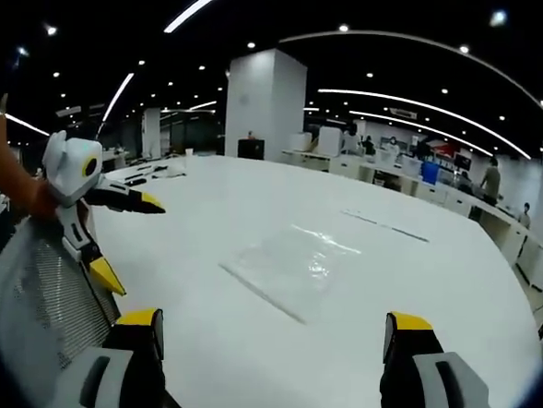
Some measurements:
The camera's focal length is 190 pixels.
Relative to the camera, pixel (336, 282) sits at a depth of 27.7 cm.
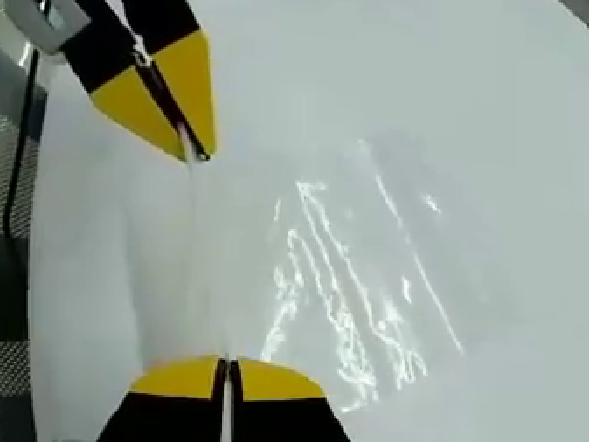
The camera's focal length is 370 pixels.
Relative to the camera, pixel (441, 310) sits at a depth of 22.1 cm.
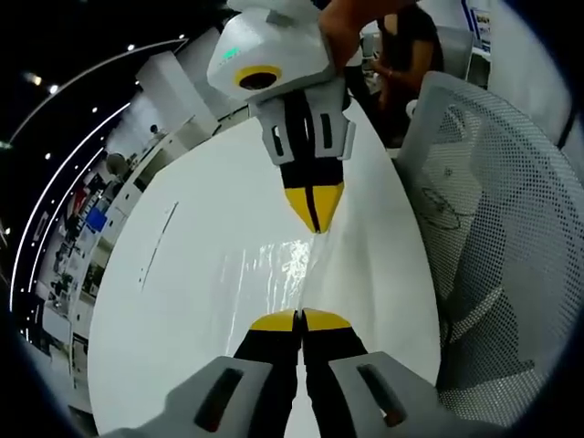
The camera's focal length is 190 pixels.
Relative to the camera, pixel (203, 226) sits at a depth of 38.8 cm.
